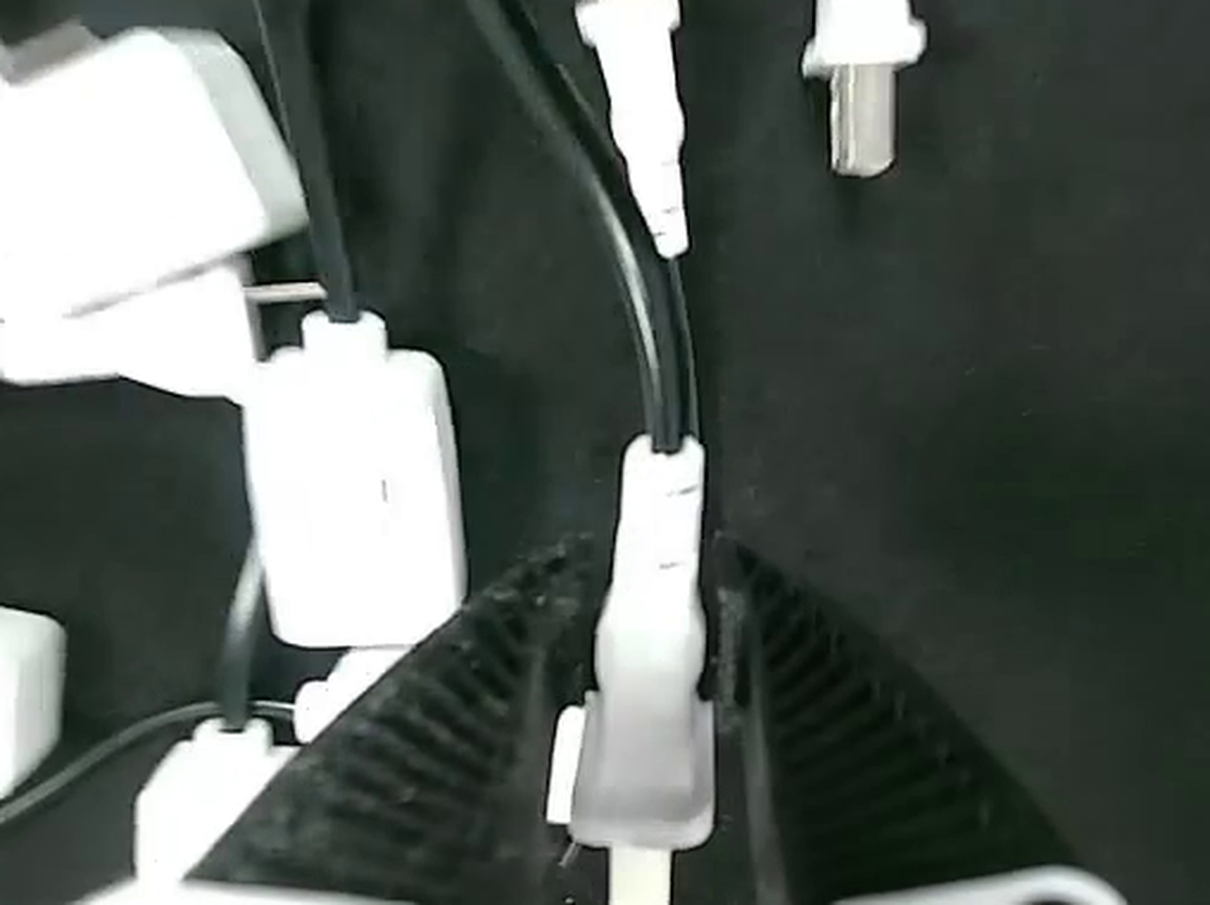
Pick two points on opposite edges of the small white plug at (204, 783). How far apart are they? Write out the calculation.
Actual size ≈ 3.4 cm
Edge pixels: (133, 863), (260, 722)
Size in pixels = √((260 − 133)² + (863 − 722)²) = 190 px
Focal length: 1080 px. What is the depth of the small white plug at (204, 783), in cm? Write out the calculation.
Depth = focal length × actual size / size in pixels = 1080 × 3.4 / 190 = 19.3 cm
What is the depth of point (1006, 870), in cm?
8.4
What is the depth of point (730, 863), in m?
0.22
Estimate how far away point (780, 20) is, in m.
0.17
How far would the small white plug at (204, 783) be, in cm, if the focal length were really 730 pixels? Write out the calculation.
Depth = focal length × actual size / size in pixels = 730 × 3.4 / 190 = 13.1 cm
